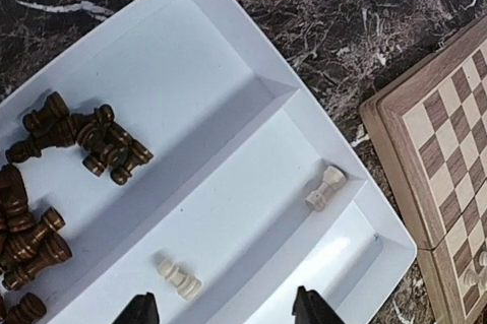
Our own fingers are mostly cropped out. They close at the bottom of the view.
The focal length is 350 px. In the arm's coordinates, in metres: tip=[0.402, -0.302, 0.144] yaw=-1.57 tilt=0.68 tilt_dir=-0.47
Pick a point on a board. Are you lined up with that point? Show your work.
Board: pixel (448, 127)
Where the gripper would land if lowered vertically: (158, 245)
Offset right in the picture ≈ 0.258 m
Offset up in the picture ≈ 0.079 m
Picture right, in the arm's axes = (cos(yaw), sin(yaw)) = (cos(-1.57), sin(-1.57)) = (0.001, -1.000)
Picture up, in the arm's axes = (-sin(yaw), cos(yaw)) = (1.000, 0.001)
Move = offset right × picture right + offset up × picture up = 0.258 × (0.001, -1.000) + 0.079 × (1.000, 0.001) = (0.079, -0.258) m
New position = tip + move = (0.402, -0.302) + (0.079, -0.258) = (0.481, -0.560) m
Distance to move = √(0.079² + (-0.258)²) = 0.270 m
Lined up (within 0.02 m)? 0.270 ≥ 0.02, so no
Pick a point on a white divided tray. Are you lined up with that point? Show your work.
White divided tray: pixel (191, 77)
Where the gripper would land if lowered vertically: (158, 245)
Offset right in the picture ≈ 0.021 m
Offset up in the picture ≈ 0.107 m
Picture right, in the arm's axes = (cos(yaw), sin(yaw)) = (cos(-1.57), sin(-1.57)) = (0.001, -1.000)
Picture up, in the arm's axes = (-sin(yaw), cos(yaw)) = (1.000, 0.001)
Move = offset right × picture right + offset up × picture up = 0.021 × (0.001, -1.000) + 0.107 × (1.000, 0.001) = (0.107, -0.021) m
New position = tip + move = (0.402, -0.302) + (0.107, -0.021) = (0.509, -0.323) m
Distance to move = √(0.107² + (-0.021)²) = 0.109 m
Lined up (within 0.02 m)? 0.109 ≥ 0.02, so no
